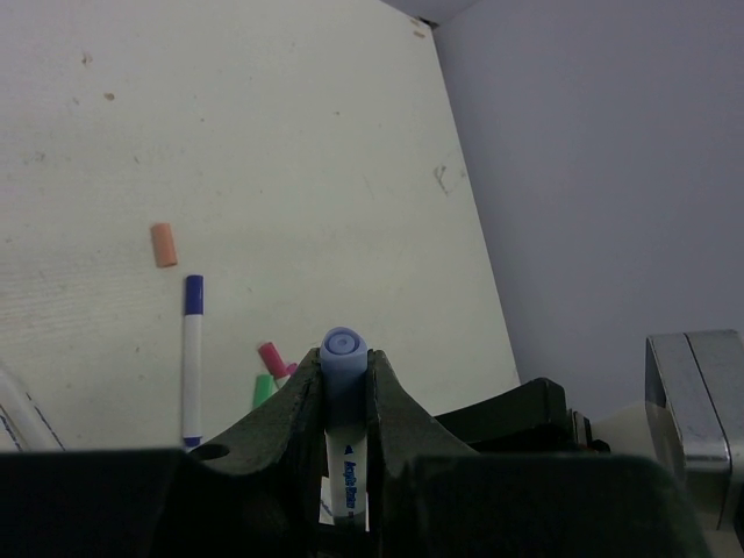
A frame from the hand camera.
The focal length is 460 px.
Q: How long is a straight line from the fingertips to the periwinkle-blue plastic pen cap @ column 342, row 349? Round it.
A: 1 in
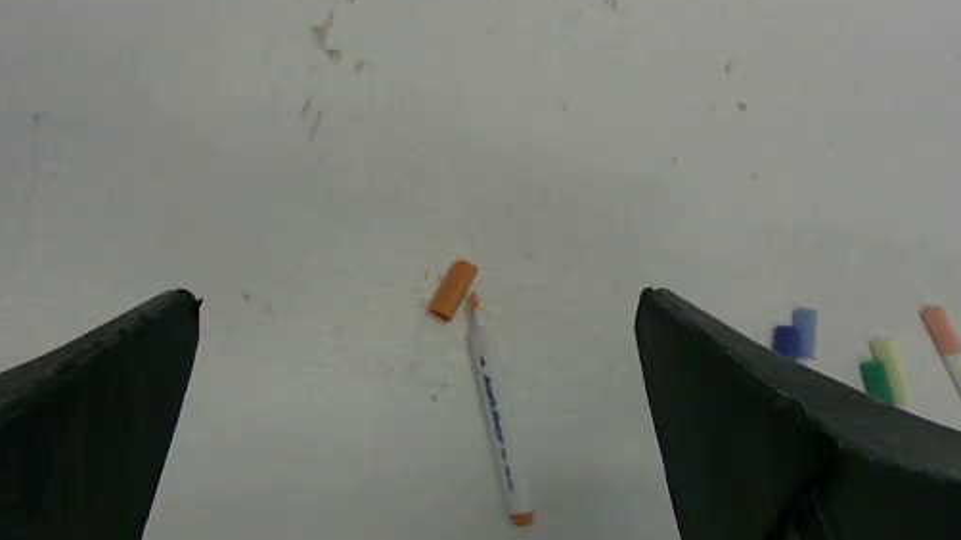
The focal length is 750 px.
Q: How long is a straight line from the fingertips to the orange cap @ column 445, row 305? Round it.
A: 9 in
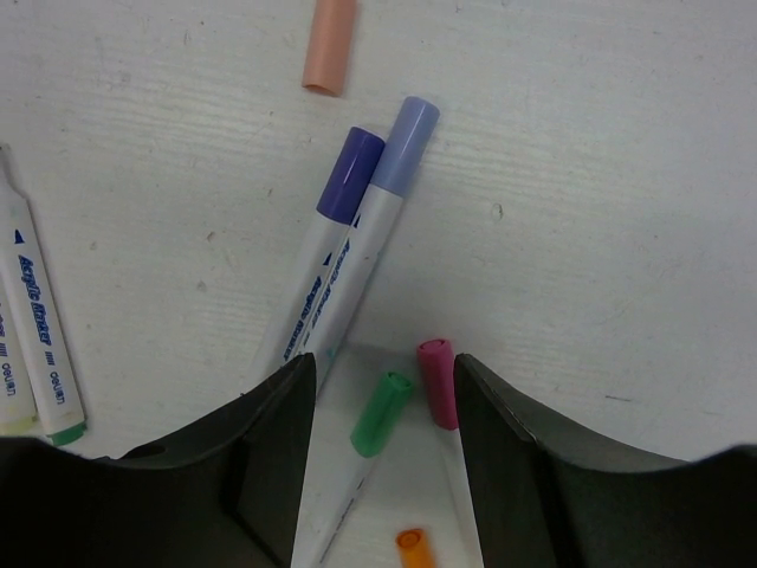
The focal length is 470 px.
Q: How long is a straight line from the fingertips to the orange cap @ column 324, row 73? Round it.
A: 3 in
